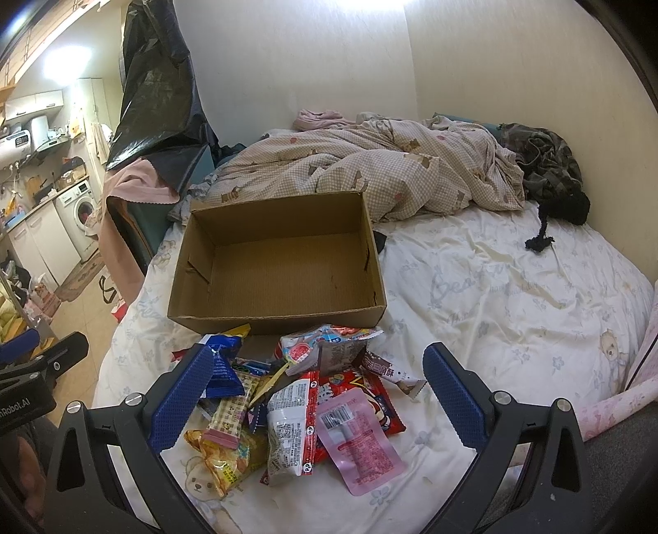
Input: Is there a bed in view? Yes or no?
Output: Yes.
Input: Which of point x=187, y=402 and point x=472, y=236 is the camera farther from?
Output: It's point x=472, y=236.
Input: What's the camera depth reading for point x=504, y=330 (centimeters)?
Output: I'd say 27.8 cm.
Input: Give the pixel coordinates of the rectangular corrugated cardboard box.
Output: x=284, y=263
